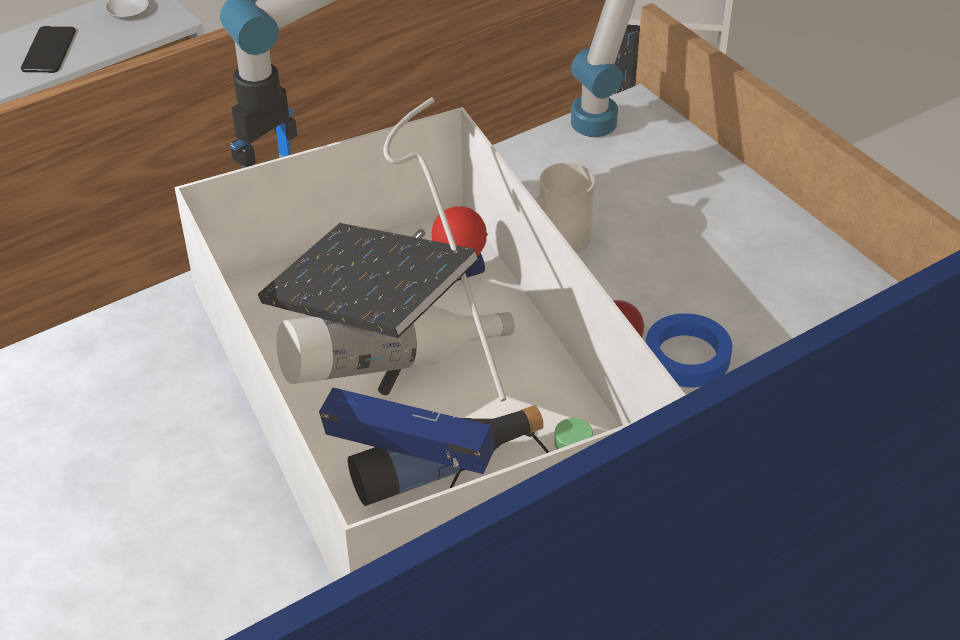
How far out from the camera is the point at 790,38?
13.251 feet

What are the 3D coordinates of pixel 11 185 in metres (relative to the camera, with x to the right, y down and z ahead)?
(-0.608, -0.174, 1.889)

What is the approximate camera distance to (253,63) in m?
1.802

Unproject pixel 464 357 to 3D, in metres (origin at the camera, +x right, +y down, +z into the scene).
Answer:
(-0.020, 0.048, 1.854)

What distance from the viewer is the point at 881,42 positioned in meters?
4.021

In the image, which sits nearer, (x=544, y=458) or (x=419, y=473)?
(x=544, y=458)

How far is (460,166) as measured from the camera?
6.632ft

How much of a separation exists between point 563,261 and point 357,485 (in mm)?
372

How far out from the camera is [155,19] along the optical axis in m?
3.023

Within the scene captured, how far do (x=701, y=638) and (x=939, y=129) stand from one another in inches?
105.44

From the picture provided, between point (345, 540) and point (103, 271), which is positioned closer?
point (345, 540)

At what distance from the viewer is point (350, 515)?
1673 mm

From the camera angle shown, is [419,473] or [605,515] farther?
[419,473]

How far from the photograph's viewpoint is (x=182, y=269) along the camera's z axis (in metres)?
2.141

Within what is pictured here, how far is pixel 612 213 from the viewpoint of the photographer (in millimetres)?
2061

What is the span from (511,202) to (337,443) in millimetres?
391

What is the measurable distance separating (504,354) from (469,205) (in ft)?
0.925

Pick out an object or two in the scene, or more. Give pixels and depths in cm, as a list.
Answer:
- box (408, 430): 162.0 cm
